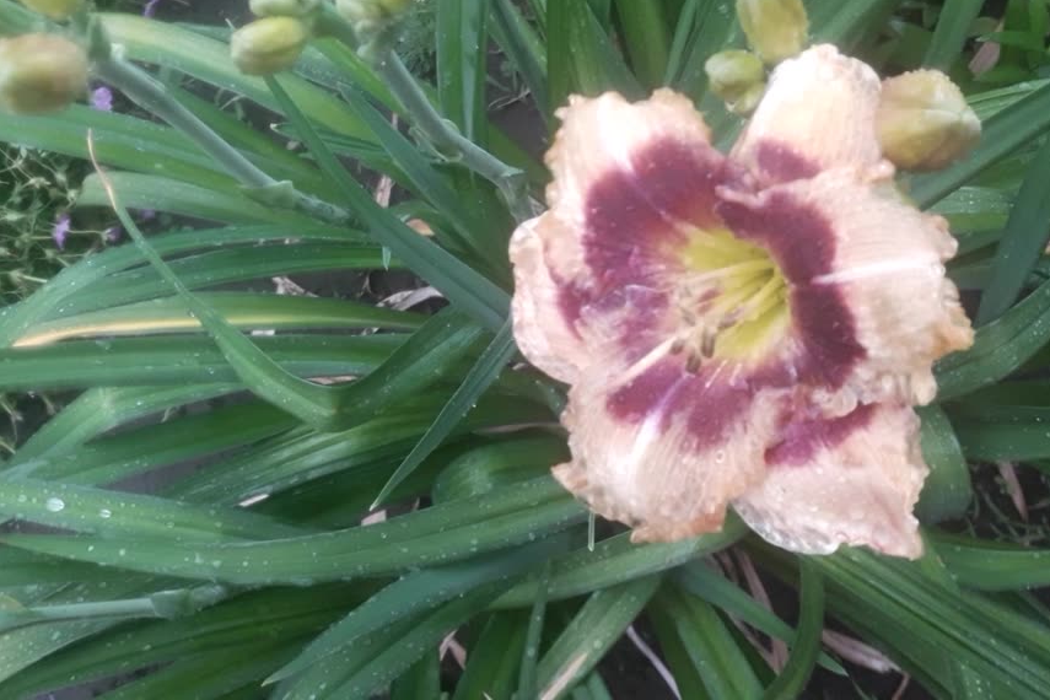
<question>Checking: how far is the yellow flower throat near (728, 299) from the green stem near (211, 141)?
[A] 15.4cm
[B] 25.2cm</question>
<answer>[A]</answer>
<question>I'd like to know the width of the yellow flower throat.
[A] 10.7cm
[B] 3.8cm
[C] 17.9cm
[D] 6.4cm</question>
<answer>[B]</answer>
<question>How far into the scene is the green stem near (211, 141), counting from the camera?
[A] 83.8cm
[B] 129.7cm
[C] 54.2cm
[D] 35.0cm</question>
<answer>[D]</answer>
